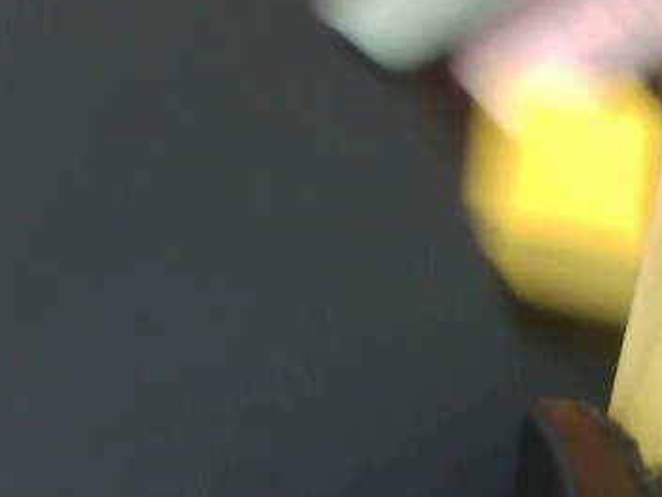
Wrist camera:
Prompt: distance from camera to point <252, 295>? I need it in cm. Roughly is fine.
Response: 32 centimetres

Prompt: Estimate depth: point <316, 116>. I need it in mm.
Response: 344 millimetres

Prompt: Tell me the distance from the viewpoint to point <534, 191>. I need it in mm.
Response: 322 millimetres

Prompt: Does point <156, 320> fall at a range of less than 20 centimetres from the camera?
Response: no

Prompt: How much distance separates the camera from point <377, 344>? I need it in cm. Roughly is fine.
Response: 31 centimetres

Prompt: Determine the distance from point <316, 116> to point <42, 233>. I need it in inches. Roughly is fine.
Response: 4 inches

